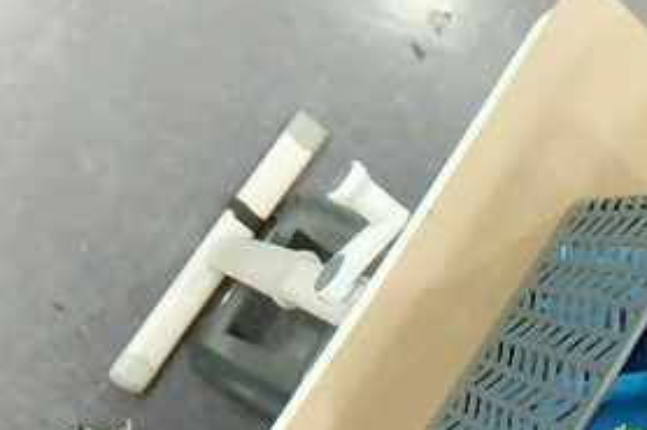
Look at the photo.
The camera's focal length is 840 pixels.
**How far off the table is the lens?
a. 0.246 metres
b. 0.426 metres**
b

